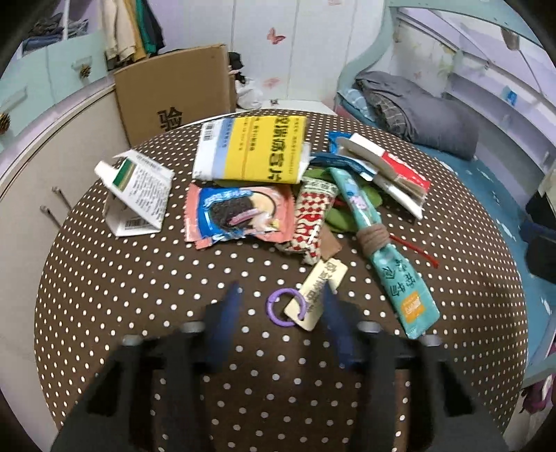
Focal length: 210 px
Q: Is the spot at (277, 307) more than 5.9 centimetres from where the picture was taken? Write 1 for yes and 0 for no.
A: 1
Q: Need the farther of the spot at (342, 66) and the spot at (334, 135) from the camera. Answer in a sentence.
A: Between the spot at (334, 135) and the spot at (342, 66), the one that lies farther from the camera is the spot at (342, 66).
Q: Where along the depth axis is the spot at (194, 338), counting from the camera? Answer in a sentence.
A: The camera sees the spot at (194, 338) at a depth of 6.8 centimetres.
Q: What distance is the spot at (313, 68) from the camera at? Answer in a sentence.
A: The spot at (313, 68) sits 117.2 centimetres from the camera.
